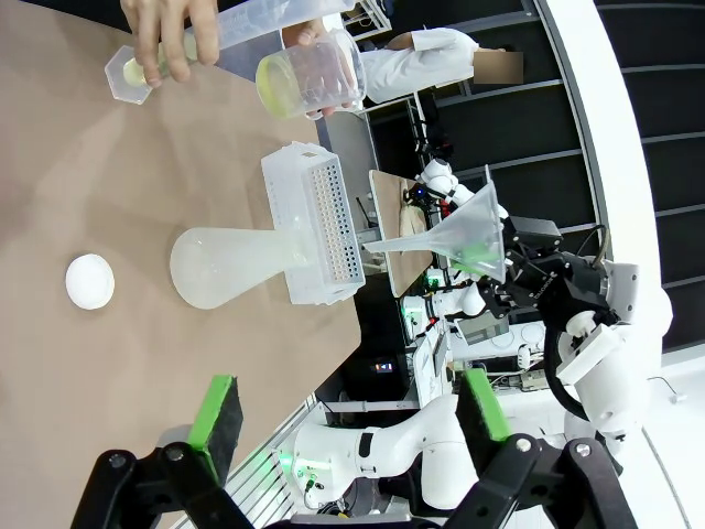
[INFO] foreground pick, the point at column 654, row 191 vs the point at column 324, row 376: The point at column 324, row 376.
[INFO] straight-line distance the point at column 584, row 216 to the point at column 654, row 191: 1.0 m.
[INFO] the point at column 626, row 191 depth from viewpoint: 3.7 m.
